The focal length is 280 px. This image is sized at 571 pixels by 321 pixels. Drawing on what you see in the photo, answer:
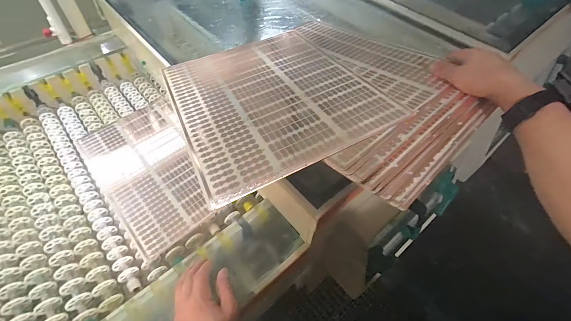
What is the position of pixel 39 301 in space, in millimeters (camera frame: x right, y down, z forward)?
(-456, 261, 506)

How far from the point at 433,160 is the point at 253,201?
15.47 inches

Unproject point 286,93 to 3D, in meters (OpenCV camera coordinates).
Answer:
(0.003, -0.125, 0.514)

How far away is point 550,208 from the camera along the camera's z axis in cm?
35.5

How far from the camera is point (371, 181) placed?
1.216 feet

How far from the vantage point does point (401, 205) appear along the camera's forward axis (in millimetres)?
352

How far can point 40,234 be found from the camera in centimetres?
57.3

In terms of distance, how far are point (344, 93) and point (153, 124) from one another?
506mm

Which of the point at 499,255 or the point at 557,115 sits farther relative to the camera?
the point at 499,255

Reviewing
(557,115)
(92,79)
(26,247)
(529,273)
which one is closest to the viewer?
(557,115)

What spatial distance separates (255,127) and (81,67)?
26.82 inches

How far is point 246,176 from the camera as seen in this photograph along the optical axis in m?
0.392

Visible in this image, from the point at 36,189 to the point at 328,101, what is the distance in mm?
688

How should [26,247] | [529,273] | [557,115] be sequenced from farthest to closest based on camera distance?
[529,273] > [26,247] > [557,115]

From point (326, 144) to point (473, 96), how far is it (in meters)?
0.261

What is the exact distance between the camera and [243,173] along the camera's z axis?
0.397m

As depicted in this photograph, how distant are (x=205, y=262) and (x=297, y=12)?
0.725 meters

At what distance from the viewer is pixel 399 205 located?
1.156ft

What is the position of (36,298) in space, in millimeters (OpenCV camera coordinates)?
(-460, 255, 504)

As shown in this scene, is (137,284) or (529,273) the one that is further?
(529,273)

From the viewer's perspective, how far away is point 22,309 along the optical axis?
498 mm

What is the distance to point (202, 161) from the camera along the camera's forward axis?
418 mm

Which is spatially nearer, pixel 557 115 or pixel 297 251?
pixel 557 115
